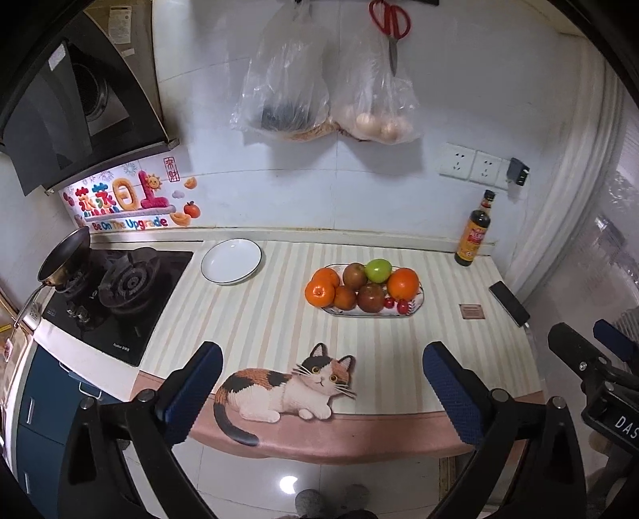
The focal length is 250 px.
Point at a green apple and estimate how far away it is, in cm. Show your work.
Location: (378, 271)
Opposite edges: (364, 271), (391, 271)
Size in the image = 391 − 364 = 27 px
Real size ≈ 6.1 cm
Distance = focal length × real size ÷ size in the image = 250 × 6.1 ÷ 27 = 56.5 cm
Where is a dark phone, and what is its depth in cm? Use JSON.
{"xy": [500, 290], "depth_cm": 58.3}
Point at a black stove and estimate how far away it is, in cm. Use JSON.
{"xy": [112, 303], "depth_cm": 51.1}
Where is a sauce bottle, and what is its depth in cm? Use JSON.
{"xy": [478, 224], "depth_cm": 56.0}
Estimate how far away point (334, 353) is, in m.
0.487
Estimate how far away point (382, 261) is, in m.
0.536
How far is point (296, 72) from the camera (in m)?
0.317
